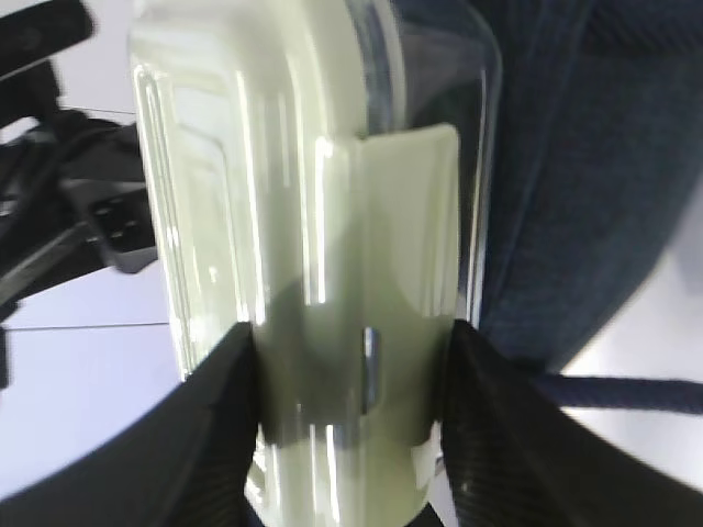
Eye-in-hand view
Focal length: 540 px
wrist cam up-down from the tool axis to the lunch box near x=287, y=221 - Up 4 cm
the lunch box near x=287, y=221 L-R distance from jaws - Left 1 cm
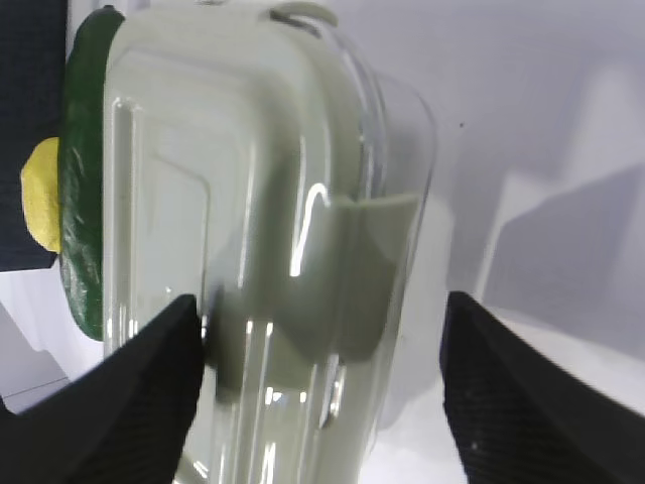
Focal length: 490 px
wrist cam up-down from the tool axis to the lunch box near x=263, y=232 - Up 3 cm
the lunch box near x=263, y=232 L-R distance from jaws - Left 1 cm
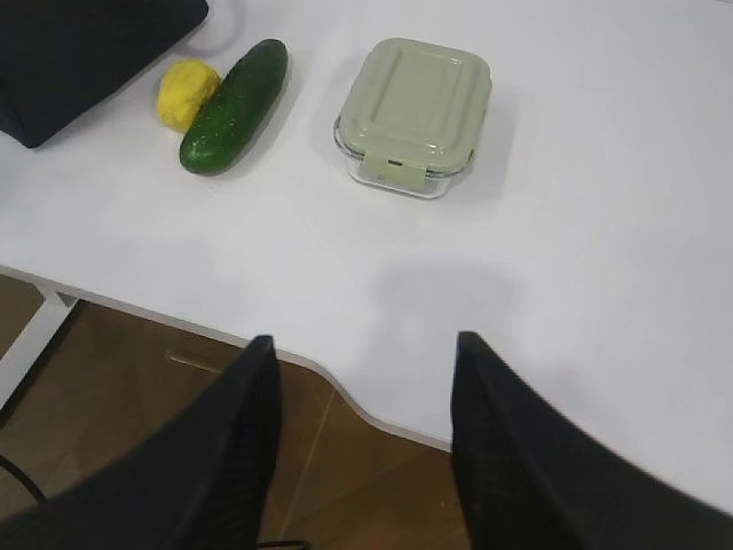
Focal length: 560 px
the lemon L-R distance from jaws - Left 14 cm
